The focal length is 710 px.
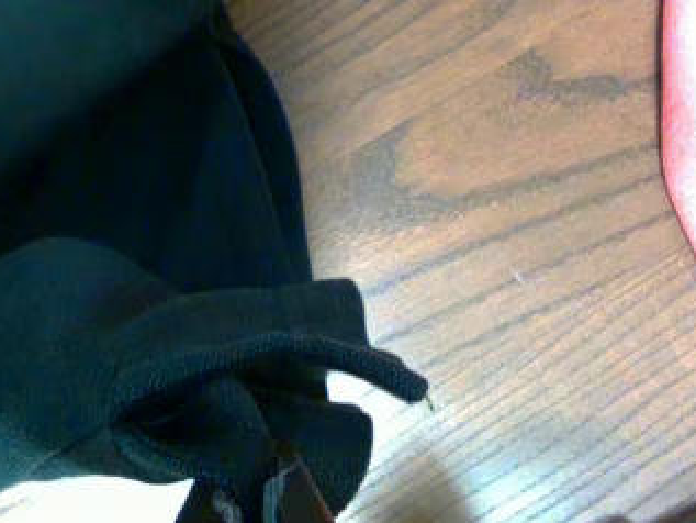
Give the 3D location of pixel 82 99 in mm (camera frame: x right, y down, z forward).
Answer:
(-102, -62, 262)

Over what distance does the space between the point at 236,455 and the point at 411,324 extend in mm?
206

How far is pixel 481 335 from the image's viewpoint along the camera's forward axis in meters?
0.30

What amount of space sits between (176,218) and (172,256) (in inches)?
0.58

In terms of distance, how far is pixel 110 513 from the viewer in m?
0.29

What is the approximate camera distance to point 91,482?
28.8 centimetres

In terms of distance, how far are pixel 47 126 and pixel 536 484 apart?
0.810 ft

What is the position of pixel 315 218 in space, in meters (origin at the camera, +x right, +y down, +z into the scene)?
(-0.014, -0.017, 0.284)

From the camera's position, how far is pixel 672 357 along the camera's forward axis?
1.016ft

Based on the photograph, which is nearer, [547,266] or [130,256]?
[130,256]

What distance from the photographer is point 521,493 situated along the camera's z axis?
311 mm

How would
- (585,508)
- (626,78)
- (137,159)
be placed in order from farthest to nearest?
1. (585,508)
2. (626,78)
3. (137,159)

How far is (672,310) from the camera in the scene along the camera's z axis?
307mm

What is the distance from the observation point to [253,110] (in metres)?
0.27

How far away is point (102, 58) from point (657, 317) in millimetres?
243

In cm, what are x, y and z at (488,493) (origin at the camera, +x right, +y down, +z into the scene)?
(5.7, 9.7, 30.9)

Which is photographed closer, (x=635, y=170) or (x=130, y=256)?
(x=130, y=256)

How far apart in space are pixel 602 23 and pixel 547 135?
4.7 centimetres

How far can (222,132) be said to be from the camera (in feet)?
0.88

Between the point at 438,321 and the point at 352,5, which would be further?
the point at 438,321

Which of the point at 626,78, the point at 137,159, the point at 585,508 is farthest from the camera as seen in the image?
the point at 585,508

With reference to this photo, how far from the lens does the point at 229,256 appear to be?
0.27 meters

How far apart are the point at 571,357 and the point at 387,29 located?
5.93 inches
